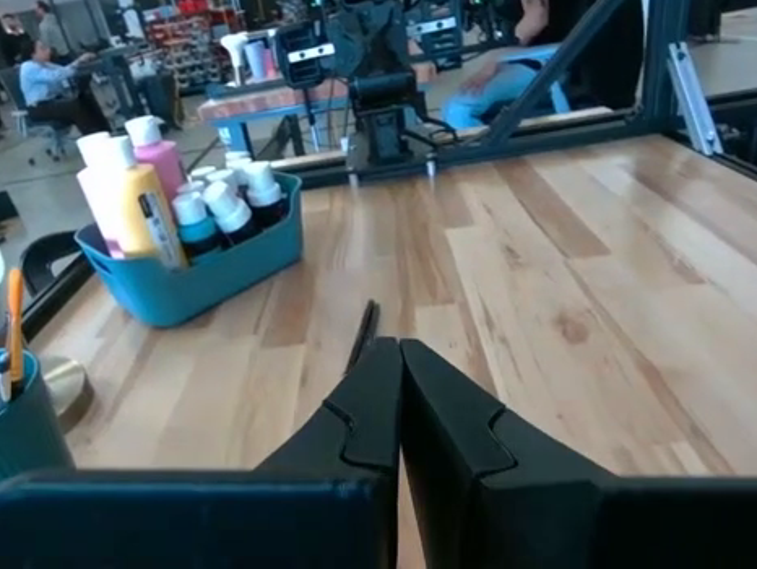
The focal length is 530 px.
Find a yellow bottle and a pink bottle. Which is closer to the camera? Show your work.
Yellow bottle: pixel (143, 221), depth: about 43.3 cm
Pink bottle: pixel (155, 148), depth: about 48.6 cm
Compare the depths: 43.3 < 48.6
Closer: yellow bottle
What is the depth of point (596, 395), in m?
0.31
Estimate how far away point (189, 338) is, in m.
0.46
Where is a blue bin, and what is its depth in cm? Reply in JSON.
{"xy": [164, 295], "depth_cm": 45.0}
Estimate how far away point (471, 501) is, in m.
0.06
